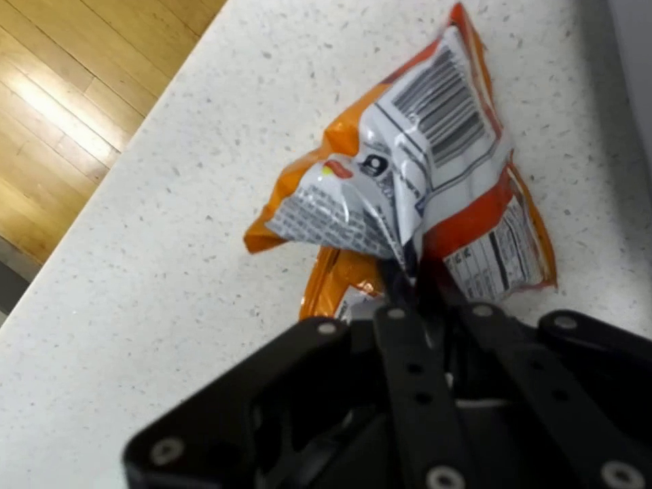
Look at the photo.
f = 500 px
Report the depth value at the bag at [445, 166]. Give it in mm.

Roughly 162 mm from the viewpoint.

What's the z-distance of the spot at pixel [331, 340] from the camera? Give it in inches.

Depth: 4.5 in.

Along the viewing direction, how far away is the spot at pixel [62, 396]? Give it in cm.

Depth: 30.9 cm.

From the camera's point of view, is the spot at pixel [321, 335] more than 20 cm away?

No.

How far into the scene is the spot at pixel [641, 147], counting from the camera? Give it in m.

0.185 m.

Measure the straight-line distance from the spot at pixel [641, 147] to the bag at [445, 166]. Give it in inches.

I get 3.3 in.

